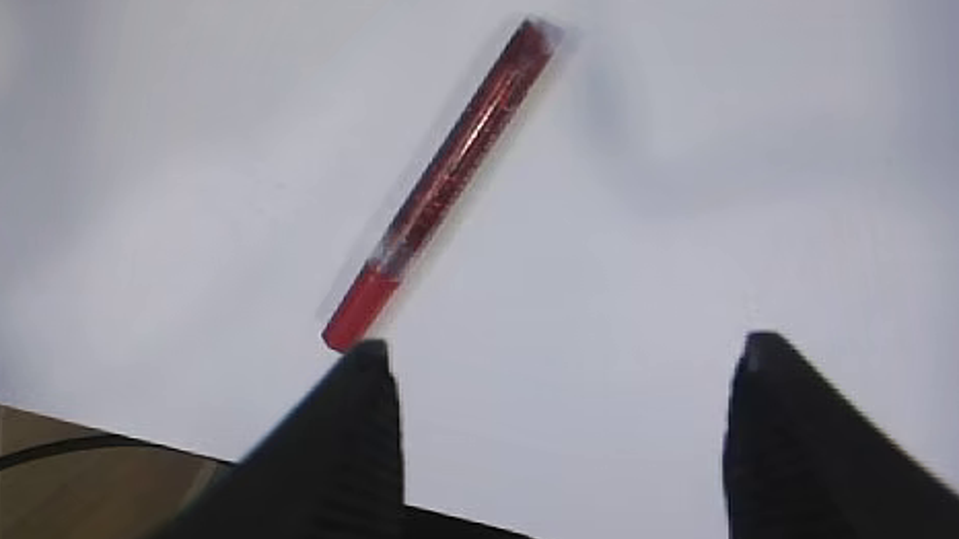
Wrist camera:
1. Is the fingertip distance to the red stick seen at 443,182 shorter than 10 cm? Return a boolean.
false
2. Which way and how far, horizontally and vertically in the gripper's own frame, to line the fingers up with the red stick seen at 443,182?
left by 3.3 cm; down by 7.1 cm
